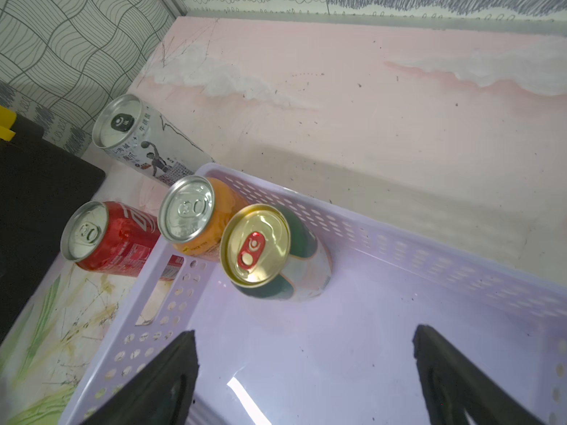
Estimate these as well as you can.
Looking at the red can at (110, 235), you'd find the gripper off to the right in this shot.
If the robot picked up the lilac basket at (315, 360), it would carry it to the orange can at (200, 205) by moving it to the left in the frame.
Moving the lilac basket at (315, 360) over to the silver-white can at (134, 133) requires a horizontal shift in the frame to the left.
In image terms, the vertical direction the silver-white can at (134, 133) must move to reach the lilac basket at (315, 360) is down.
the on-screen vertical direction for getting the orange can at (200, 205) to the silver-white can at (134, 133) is up
